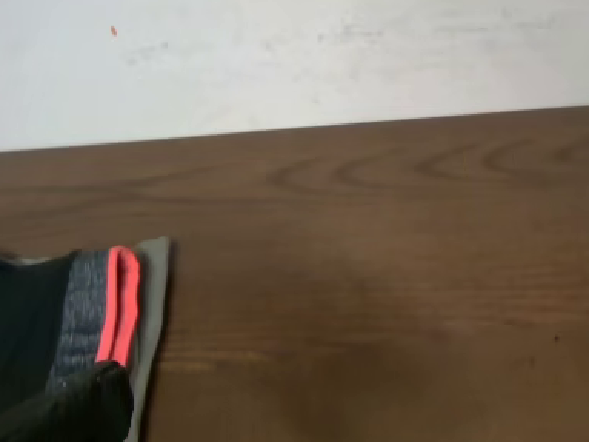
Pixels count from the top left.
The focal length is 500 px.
**Order the surface at (334, 110) and the surface at (202, 375) by distance to the camera: which is closest?
a: the surface at (202, 375)
b: the surface at (334, 110)**
a

**What's the depth to the surface at (345, 14)?
a: 0.057 meters
b: 0.125 meters
c: 0.601 meters
d: 0.275 meters**
c

**Which object lies further away from the lens, the surface at (148, 80) or the surface at (425, 435)?
a: the surface at (425, 435)
b: the surface at (148, 80)**
b

**camera to the surface at (312, 167) distance pls
a: 0.313 meters
b: 0.680 meters
c: 1.476 meters**
b

**What's the camera's distance to the surface at (183, 108)?
a: 0.331 meters
b: 0.704 meters
c: 1.028 meters
d: 0.483 meters**
b

